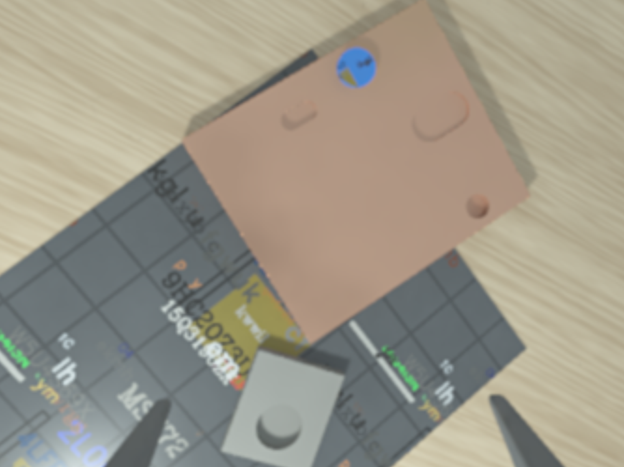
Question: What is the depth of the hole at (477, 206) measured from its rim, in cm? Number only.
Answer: 0.8

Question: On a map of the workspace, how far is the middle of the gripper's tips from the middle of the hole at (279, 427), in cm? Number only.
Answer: 11.2

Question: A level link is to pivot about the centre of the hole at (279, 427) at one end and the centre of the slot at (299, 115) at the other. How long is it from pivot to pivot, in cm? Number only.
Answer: 22.5

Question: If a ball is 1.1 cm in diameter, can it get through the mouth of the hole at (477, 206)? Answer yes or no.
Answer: Yes.

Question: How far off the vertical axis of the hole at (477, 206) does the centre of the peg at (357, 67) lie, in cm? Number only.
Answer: 13.9

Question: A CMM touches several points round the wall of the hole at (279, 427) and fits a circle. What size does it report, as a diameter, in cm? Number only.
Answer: 3.4

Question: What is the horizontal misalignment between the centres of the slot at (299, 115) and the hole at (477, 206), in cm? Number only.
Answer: 15.2

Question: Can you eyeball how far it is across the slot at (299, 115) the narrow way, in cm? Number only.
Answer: 1.4

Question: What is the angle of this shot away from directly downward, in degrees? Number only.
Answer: 12

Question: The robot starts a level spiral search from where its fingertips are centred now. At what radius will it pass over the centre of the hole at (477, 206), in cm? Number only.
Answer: 16.0

